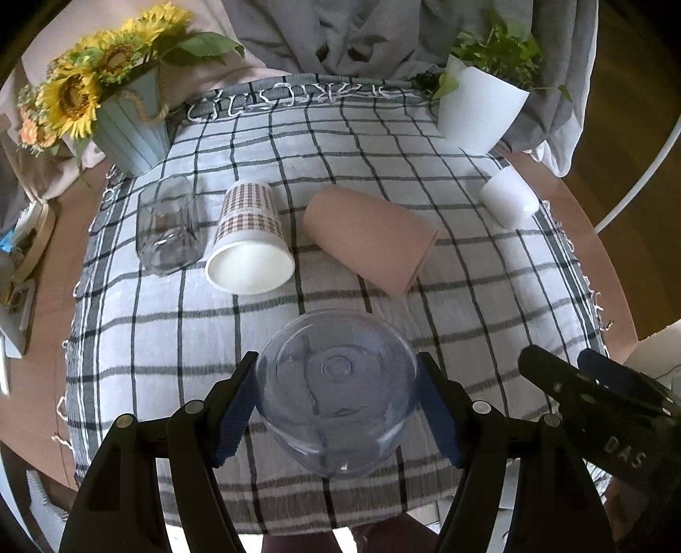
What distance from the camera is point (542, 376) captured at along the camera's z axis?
0.099 meters

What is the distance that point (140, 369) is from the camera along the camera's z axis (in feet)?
0.635

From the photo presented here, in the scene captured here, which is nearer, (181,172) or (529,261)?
(529,261)

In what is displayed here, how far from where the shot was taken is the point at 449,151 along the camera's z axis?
0.354m

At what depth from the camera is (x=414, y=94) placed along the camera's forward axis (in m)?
0.403

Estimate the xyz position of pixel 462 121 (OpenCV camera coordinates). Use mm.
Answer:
(201, -267, 320)

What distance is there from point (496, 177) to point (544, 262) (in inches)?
5.33

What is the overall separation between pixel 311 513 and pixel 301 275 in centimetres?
21.6

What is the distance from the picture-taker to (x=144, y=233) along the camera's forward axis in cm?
19.8

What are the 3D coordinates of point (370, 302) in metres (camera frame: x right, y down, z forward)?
(0.031, 0.013, 0.237)

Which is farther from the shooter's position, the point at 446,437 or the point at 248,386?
the point at 248,386

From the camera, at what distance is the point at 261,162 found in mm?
313

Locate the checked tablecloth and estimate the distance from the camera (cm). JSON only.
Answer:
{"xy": [468, 332], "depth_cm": 22.9}

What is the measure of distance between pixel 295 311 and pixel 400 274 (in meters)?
0.098

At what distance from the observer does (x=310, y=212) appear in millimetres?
218

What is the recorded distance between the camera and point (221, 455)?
0.207ft

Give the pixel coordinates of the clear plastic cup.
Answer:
(336,391)

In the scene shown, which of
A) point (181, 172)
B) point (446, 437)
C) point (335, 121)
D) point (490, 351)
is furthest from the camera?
point (335, 121)

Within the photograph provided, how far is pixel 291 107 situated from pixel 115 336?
44.5 centimetres
